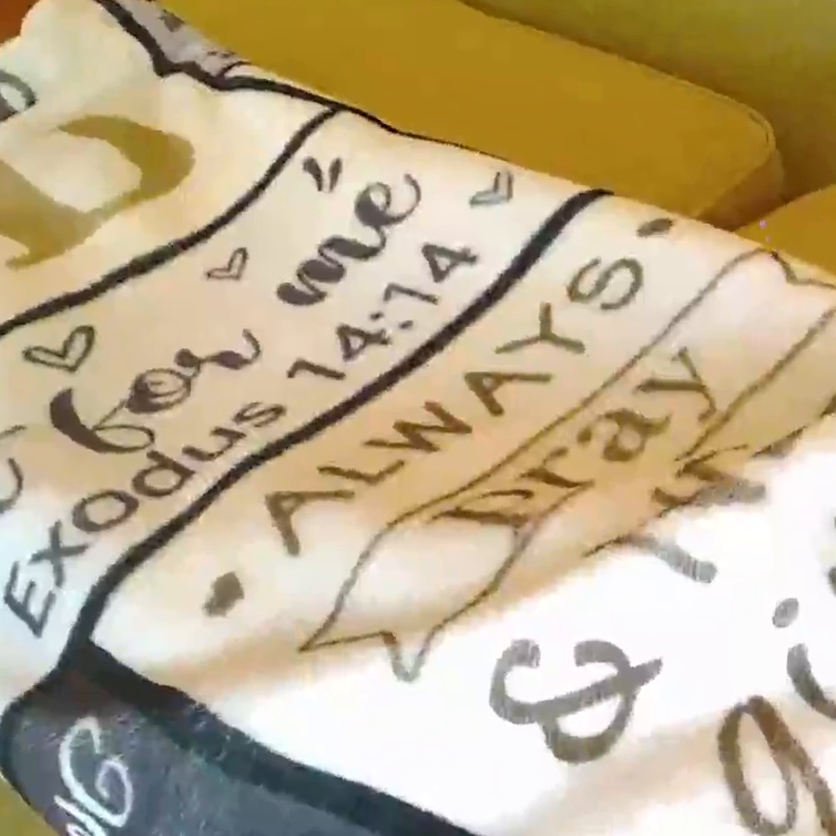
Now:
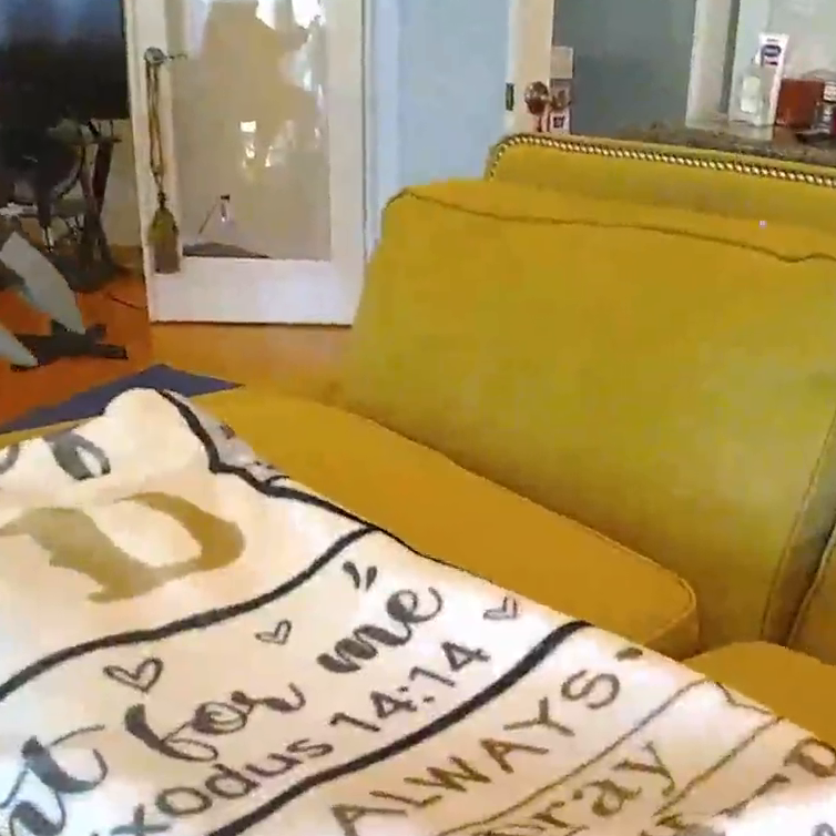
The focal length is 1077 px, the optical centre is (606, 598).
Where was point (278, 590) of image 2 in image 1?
[231, 211]
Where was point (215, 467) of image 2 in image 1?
[160, 69]
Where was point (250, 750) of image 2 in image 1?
[191, 426]
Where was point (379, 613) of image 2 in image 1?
[347, 220]
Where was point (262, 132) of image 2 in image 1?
out of view
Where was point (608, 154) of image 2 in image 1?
out of view
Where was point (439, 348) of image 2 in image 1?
out of view
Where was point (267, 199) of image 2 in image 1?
out of view
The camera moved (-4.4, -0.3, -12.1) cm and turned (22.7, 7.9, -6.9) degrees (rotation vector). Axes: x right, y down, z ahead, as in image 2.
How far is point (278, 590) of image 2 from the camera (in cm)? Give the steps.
Same point in image 1: (231, 211)
Lens distortion: too large to triangulate
Depth by eye ≈ 62.8 cm
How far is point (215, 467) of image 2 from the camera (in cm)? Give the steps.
Same point in image 1: (160, 69)
Lens distortion: too large to triangulate
Depth by eye ≈ 76.6 cm
